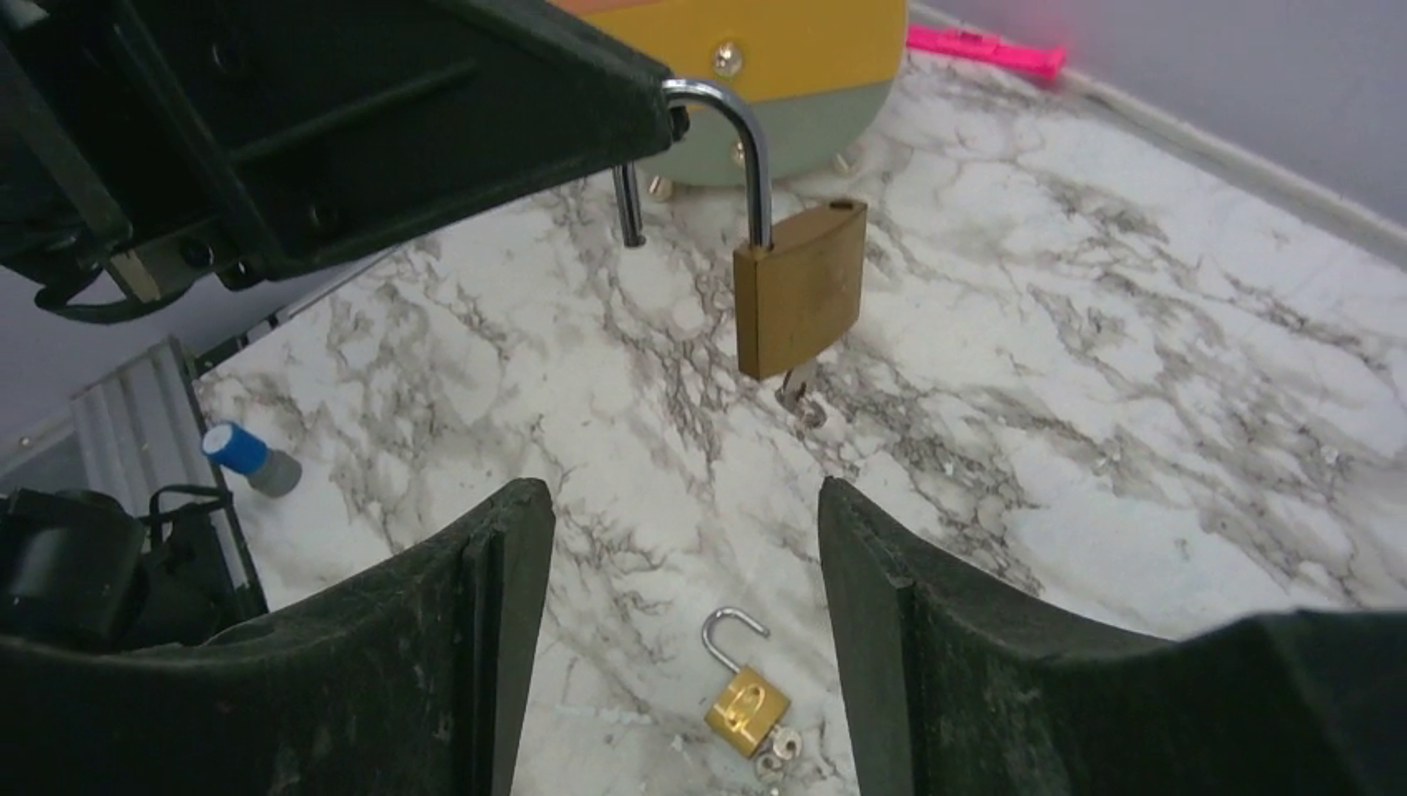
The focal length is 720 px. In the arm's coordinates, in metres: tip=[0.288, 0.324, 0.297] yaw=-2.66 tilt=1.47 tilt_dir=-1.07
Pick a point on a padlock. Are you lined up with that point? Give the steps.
Padlock: pixel (798, 291)
Spot straight below the gripper: (789, 730)
Gap right in the picture: about 0.028 m
Gap up in the picture: about 0.041 m
Picture right, in the arm's axes = (cos(yaw), sin(yaw)) = (cos(-2.66), sin(-2.66)) = (-0.886, -0.463)
Picture up, in the arm's axes = (-sin(yaw), cos(yaw)) = (0.463, -0.886)
Move = gap right * picture right + gap up * picture up = 0.028 * (-0.886, -0.463) + 0.041 * (0.463, -0.886) = (-0.006, -0.049) m
Target = tip + move = (0.288, 0.324) + (-0.006, -0.049) = (0.282, 0.275) m
Distance to move = sqrt((-0.006)^2 + (-0.049)^2) = 0.049 m
Lined up (within 0.02 m)? 0.049 >= 0.02, so no
